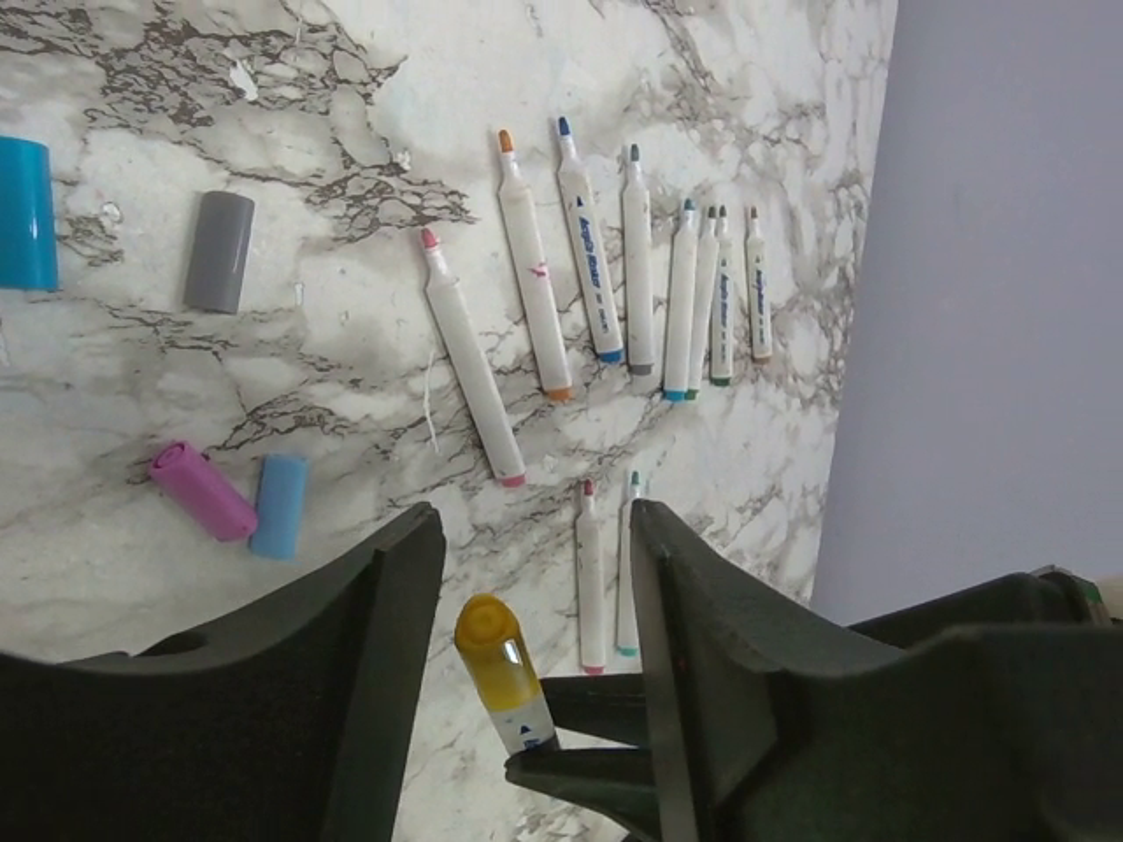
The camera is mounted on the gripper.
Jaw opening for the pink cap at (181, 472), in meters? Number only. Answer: 0.013
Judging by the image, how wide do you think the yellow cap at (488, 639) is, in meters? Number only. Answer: 0.012
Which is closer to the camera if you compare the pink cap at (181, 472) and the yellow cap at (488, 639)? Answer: yellow cap
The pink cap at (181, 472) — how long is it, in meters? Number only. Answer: 0.032
